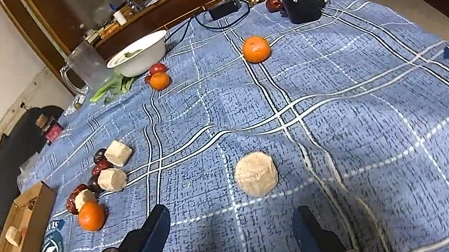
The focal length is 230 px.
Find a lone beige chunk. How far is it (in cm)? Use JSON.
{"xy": [255, 174], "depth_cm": 15.2}
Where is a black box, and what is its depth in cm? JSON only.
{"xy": [301, 2], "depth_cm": 27.7}
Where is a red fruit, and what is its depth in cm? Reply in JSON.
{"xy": [274, 3], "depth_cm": 36.6}
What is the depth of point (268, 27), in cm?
34.2
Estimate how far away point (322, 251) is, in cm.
7.1
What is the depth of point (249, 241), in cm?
14.5
